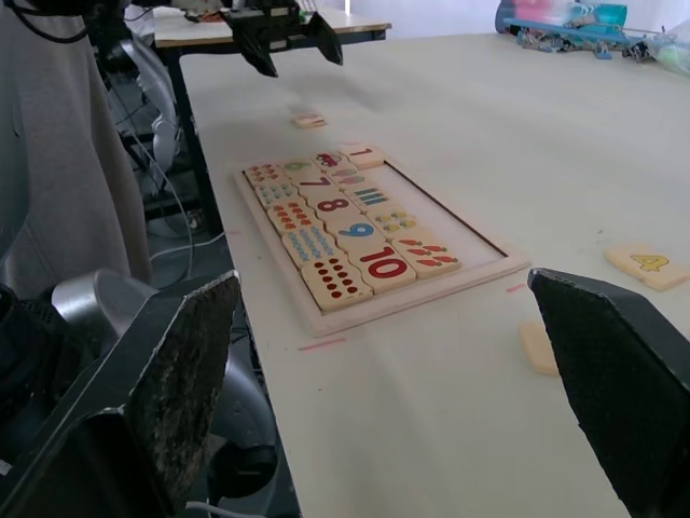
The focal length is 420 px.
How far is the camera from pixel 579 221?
0.883 feet

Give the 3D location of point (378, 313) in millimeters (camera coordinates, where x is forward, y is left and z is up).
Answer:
(205, -17, -27)

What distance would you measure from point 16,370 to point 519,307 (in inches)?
12.38

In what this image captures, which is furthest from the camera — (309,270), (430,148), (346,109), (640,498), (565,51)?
(565,51)

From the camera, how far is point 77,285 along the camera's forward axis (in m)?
0.394

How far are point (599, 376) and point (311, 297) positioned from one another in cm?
15.3

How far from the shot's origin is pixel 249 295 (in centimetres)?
22.0

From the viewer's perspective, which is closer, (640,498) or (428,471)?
(640,498)

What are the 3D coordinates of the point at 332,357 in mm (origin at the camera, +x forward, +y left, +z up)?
(185, 5, -44)

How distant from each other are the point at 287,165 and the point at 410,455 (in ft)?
0.836

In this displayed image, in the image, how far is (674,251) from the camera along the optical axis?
0.240 metres

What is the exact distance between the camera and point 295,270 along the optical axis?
232 mm

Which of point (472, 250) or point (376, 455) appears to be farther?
point (472, 250)

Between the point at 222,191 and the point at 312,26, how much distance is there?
0.914ft

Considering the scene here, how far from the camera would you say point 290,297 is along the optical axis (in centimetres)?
21.7

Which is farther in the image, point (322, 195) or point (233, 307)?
point (322, 195)

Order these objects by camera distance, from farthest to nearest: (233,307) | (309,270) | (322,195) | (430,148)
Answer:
1. (430,148)
2. (322,195)
3. (309,270)
4. (233,307)

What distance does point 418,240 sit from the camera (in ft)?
0.820

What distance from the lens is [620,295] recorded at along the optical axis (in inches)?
2.90

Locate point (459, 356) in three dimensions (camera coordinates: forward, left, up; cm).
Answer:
(18.4, -5.1, -4.3)

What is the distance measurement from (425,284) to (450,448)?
8.9 cm

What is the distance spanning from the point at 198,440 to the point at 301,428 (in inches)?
3.57

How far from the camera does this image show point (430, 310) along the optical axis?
0.207 meters
